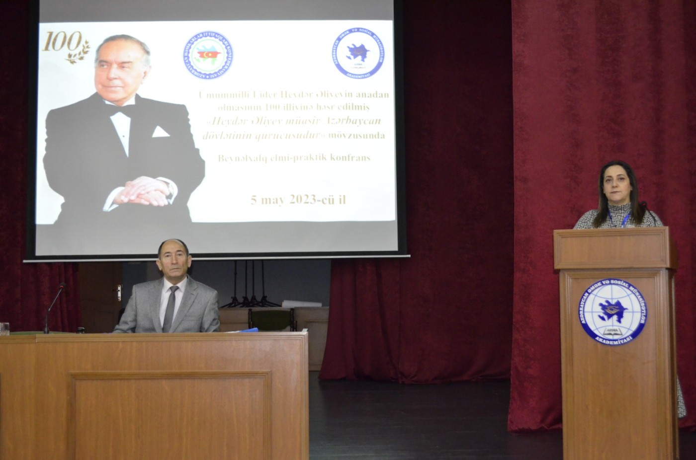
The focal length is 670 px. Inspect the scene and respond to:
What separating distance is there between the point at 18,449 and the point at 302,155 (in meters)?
2.99

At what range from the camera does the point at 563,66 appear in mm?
4168

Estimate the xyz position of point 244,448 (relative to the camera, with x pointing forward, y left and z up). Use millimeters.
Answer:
(2354, 364, -772)

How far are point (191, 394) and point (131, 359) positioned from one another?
0.82 ft

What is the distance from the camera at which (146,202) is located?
4.88 meters

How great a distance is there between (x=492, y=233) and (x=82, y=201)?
10.9 feet

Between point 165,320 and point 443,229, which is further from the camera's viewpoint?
point 443,229

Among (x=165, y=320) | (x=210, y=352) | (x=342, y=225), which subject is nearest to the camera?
(x=210, y=352)

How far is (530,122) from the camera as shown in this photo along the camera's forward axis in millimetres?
4152

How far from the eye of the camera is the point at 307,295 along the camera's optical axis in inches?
322

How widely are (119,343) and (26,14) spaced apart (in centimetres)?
415

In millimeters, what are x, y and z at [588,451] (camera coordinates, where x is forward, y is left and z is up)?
(2477, -895, -825)

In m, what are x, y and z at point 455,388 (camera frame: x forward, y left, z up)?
(5.34, -0.86, -1.27)

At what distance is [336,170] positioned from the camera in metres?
4.92

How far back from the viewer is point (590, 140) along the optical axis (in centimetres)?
414

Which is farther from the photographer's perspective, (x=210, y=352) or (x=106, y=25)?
(x=106, y=25)

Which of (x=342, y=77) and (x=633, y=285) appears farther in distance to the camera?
(x=342, y=77)

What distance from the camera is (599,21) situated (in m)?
4.20

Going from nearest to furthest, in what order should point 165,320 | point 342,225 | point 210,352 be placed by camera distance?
1. point 210,352
2. point 165,320
3. point 342,225

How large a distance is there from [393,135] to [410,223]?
994mm

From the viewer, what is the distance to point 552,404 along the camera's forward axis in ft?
13.2

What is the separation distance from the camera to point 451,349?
567cm

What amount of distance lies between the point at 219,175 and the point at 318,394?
1.81 metres
